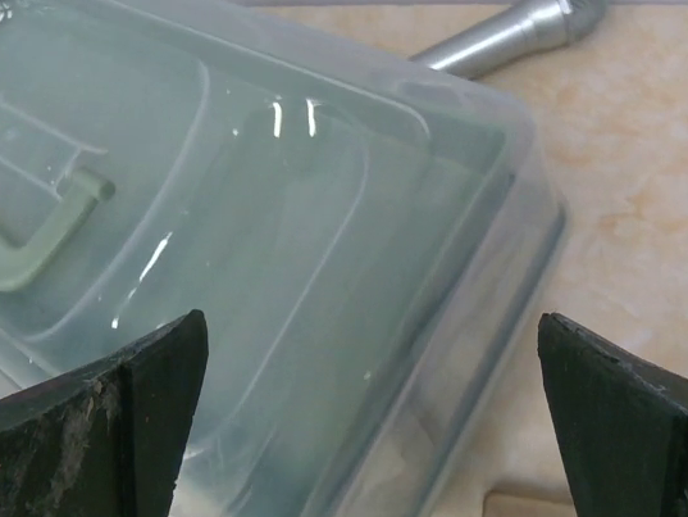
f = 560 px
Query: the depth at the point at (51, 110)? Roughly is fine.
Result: 25 centimeters
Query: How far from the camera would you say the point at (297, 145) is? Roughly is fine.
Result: 21 centimeters
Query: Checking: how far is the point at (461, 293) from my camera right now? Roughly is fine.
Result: 19 centimeters
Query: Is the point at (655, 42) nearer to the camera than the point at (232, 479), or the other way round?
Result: the point at (232, 479)
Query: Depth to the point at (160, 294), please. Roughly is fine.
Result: 21 centimeters
